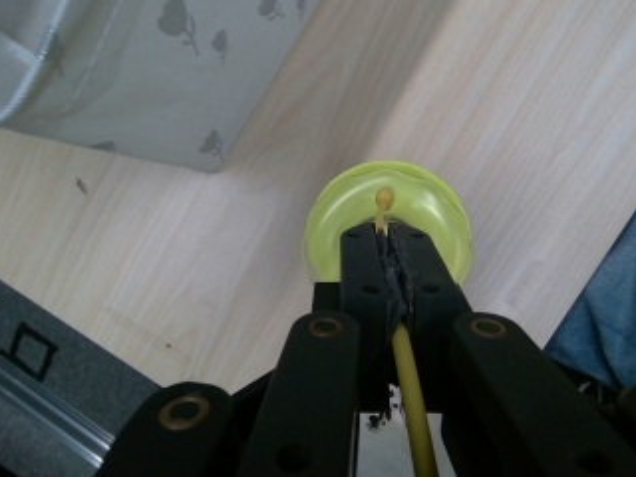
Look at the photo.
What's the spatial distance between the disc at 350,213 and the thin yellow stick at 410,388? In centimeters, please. Around 10.9 centimeters
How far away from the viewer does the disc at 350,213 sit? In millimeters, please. Around 178 millimeters
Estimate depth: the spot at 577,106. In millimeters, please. Around 293 millimeters
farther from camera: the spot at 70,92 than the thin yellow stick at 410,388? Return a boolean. True
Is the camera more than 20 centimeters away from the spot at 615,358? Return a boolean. True
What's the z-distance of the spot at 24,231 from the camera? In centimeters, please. Around 38.6 centimeters
